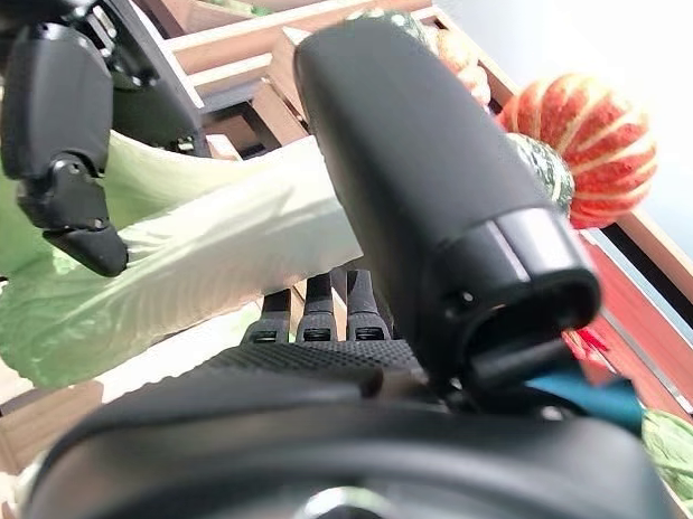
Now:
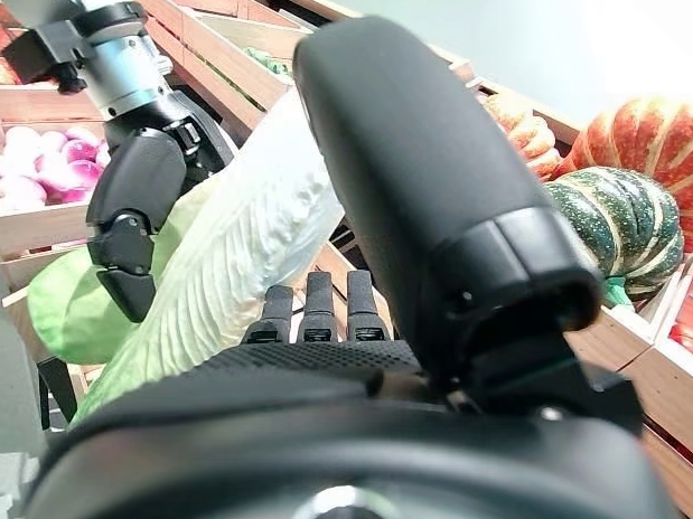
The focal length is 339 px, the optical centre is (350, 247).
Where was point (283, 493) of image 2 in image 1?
on the gripper
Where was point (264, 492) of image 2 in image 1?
on the gripper
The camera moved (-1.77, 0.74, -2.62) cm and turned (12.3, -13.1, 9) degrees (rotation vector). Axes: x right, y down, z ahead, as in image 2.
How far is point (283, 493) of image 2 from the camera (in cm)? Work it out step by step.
In image 1: it moves with the camera, so can't triangulate
Depth ≈ 4.6 cm
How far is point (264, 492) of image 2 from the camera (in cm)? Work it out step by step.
In image 1: it moves with the camera, so can't triangulate
Depth ≈ 4.6 cm
